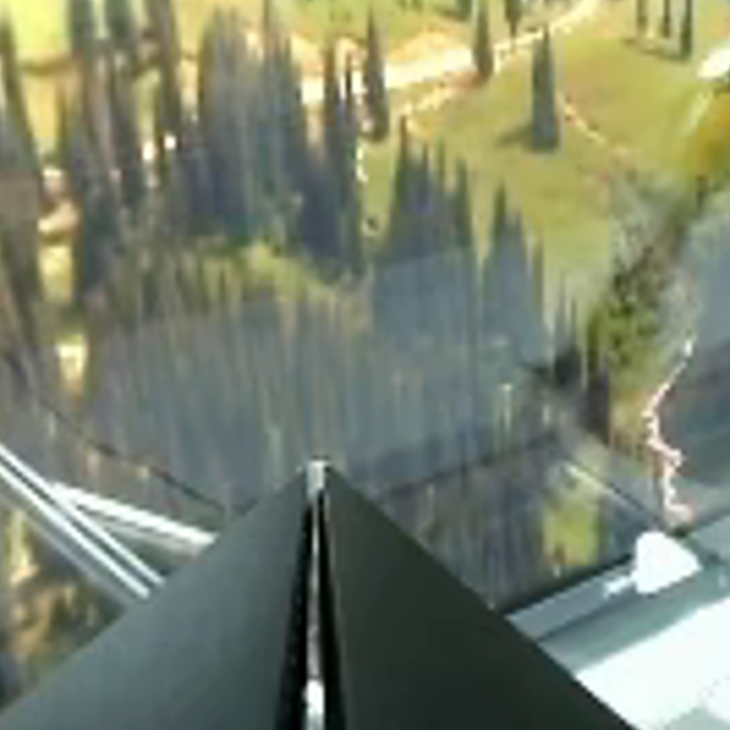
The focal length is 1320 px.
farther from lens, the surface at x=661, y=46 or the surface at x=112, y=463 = surface at x=661, y=46
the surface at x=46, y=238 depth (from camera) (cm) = 32.0
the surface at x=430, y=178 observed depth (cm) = 39.4
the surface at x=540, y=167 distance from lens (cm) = 42.4
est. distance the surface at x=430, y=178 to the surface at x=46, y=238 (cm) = 12.5
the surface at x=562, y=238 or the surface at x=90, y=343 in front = surface at x=90, y=343
